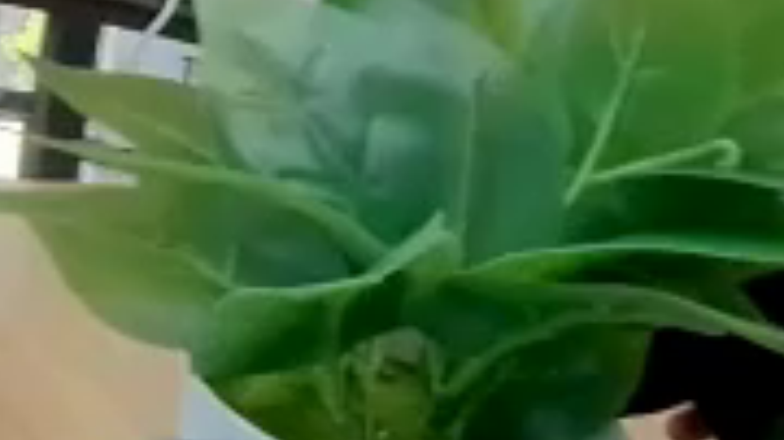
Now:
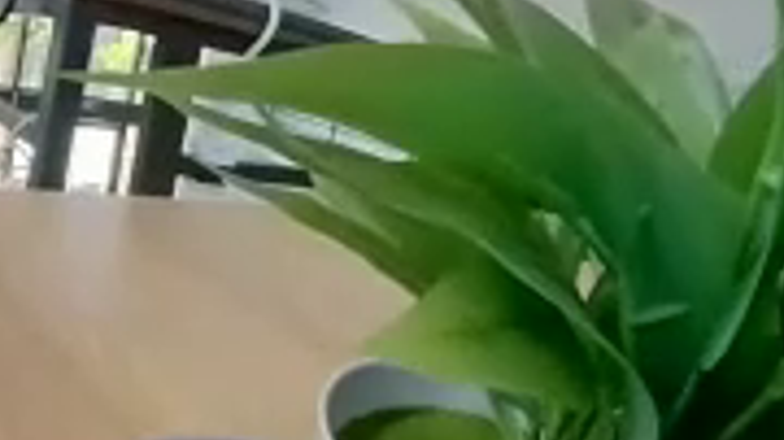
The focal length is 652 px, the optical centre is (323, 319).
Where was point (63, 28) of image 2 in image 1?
out of view
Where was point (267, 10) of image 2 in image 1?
out of view
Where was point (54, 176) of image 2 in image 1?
out of view
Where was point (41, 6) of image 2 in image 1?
out of view
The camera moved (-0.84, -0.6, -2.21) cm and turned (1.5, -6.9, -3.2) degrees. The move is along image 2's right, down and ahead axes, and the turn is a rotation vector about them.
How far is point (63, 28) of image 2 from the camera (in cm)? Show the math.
Match in image 1: out of view, so can't triangulate
Estimated depth ~ 72.7 cm
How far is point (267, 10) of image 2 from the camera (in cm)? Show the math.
Match in image 1: out of view, so can't triangulate
Estimated depth ~ 90.8 cm
